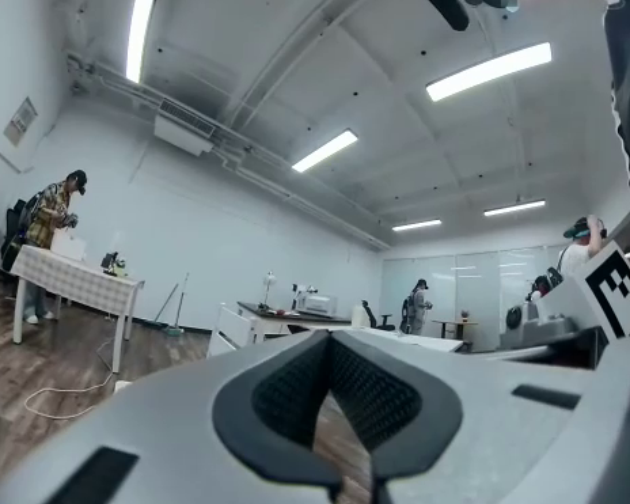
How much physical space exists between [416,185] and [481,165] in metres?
1.546

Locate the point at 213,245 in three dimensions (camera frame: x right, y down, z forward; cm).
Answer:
(-176.0, -9.6, 341.2)

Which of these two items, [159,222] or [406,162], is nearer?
[159,222]

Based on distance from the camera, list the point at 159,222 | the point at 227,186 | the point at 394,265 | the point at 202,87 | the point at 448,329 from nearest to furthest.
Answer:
1. the point at 202,87
2. the point at 159,222
3. the point at 227,186
4. the point at 448,329
5. the point at 394,265

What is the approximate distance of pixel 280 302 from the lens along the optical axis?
4163 mm

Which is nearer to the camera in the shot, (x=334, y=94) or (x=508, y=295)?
(x=334, y=94)

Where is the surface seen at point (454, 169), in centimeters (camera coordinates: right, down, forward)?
(288.9, -168.3, 352.3)

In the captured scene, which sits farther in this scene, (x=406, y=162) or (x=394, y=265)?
(x=394, y=265)

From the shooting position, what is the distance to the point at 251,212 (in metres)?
3.908

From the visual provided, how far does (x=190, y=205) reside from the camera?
10.391 ft

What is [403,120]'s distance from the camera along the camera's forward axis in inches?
105.48

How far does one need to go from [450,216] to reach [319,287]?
13.535 feet

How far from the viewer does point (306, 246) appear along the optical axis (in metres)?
4.709

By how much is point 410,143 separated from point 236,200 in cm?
338.0

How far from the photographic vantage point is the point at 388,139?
315.3 centimetres

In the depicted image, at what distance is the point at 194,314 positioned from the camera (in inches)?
123.48

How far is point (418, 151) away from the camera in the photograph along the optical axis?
329.6 cm

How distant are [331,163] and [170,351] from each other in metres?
4.241

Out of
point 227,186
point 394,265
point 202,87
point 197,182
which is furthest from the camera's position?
point 394,265

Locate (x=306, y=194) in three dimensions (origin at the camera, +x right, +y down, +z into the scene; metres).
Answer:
(-0.213, -1.314, 4.619)

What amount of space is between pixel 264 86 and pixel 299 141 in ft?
4.348

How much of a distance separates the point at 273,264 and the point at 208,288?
4.368 ft

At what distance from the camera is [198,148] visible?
2.864 meters
